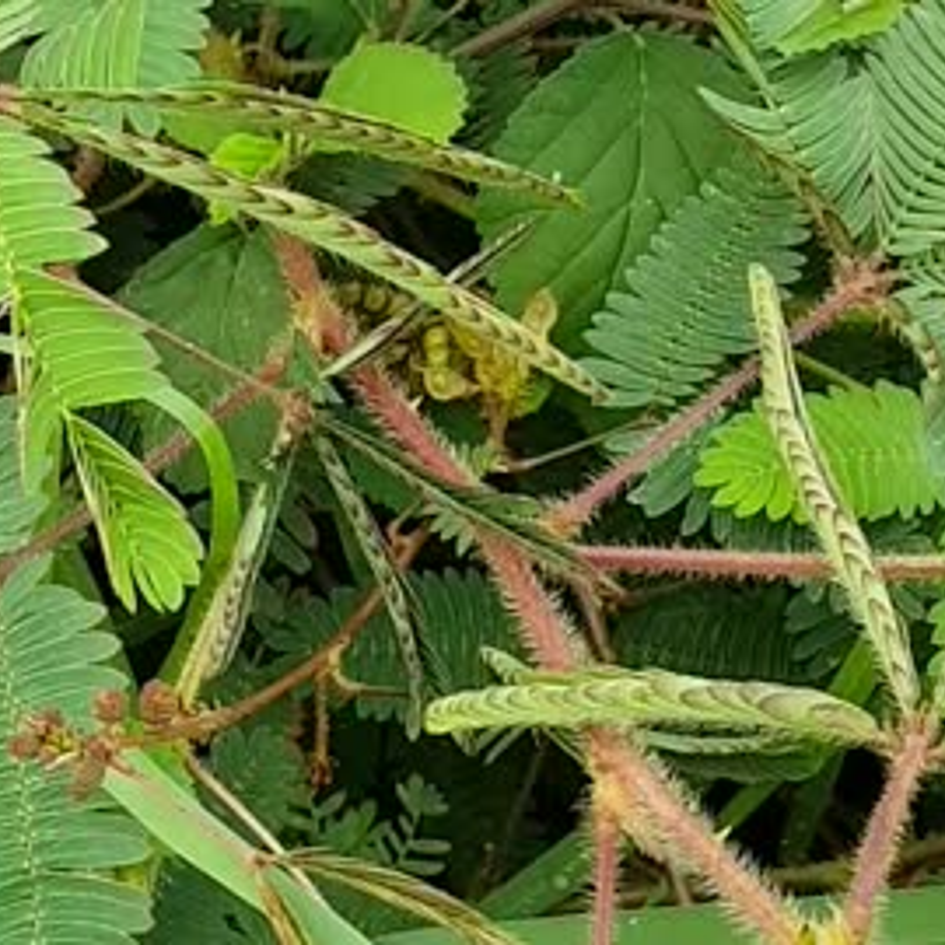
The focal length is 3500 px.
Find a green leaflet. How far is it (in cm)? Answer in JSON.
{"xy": [334, 243], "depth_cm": 35.2}
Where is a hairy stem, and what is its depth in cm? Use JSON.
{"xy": [547, 631], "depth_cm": 37.9}
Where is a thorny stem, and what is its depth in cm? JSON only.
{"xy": [761, 565], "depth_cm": 38.4}
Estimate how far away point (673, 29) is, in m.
0.428
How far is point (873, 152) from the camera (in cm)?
38.1
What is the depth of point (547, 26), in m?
0.440
